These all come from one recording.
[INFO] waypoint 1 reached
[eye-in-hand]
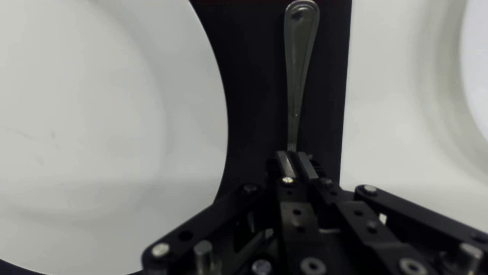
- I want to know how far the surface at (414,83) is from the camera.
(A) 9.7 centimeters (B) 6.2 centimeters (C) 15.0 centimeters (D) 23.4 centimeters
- (C) 15.0 centimeters
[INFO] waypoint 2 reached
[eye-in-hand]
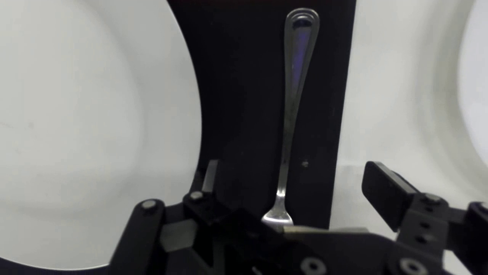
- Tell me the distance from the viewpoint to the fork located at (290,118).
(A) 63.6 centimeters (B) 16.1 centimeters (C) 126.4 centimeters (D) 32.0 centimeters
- (B) 16.1 centimeters
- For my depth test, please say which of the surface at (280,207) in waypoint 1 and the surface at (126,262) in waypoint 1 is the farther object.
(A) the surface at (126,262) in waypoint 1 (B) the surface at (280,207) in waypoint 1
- (A) the surface at (126,262) in waypoint 1
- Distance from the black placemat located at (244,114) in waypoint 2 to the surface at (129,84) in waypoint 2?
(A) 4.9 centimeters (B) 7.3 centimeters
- (B) 7.3 centimeters
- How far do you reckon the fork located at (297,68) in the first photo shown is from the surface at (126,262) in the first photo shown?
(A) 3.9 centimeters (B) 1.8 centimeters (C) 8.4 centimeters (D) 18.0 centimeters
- (D) 18.0 centimeters
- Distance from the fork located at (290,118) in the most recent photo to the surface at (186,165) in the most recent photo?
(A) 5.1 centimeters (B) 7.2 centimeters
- (B) 7.2 centimeters
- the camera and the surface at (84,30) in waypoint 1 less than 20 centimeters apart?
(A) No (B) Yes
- (B) Yes
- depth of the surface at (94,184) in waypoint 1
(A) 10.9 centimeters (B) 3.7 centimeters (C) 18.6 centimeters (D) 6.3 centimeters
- (C) 18.6 centimeters
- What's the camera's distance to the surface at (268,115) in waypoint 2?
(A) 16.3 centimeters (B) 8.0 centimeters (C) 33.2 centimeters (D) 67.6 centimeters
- (A) 16.3 centimeters
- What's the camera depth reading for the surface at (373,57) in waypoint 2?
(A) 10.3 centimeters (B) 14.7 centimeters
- (B) 14.7 centimeters
